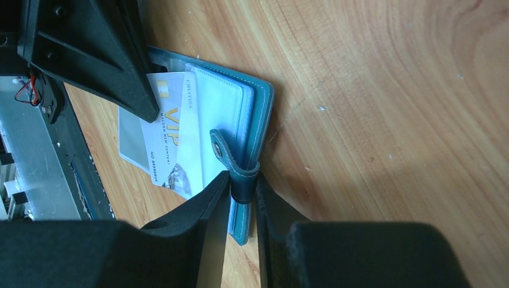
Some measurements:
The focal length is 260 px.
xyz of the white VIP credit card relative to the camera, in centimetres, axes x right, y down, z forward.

(-5.6, -0.6, 18.0)

